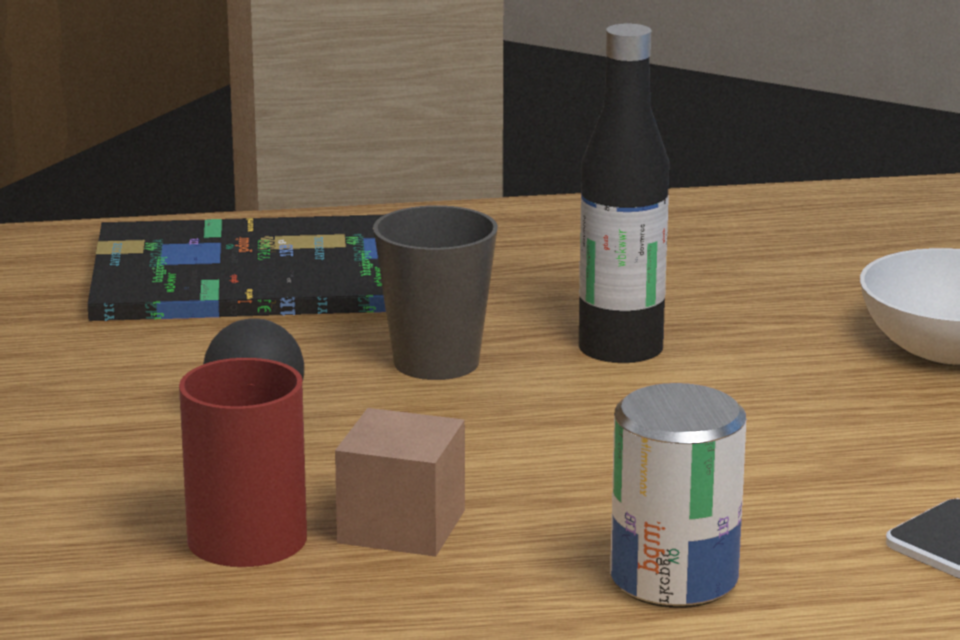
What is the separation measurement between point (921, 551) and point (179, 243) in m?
0.688

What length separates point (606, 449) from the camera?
61.84 inches

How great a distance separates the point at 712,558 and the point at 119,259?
2.115 feet

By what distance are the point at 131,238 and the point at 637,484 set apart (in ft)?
2.139

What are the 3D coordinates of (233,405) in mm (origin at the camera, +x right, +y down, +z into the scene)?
(-147, 51, 1459)

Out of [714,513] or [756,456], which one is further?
[756,456]

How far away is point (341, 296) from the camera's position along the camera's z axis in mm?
1775

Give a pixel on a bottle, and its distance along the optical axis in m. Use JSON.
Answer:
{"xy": [624, 212], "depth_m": 1.653}

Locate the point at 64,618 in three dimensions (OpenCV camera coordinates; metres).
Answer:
(-0.233, 0.168, 1.371)

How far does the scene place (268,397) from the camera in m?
1.456

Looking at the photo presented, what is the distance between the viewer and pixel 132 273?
1815 mm

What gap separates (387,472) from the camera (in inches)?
56.10

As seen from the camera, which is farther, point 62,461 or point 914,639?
point 62,461

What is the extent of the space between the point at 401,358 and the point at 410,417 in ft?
0.676

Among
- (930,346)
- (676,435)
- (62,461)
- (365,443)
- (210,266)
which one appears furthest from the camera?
(210,266)

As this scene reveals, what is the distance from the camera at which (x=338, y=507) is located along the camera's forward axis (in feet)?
4.736

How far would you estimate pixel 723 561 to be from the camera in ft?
4.517

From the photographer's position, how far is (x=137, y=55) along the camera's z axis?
5.024m

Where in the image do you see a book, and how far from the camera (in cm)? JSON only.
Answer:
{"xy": [235, 268], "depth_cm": 182.4}
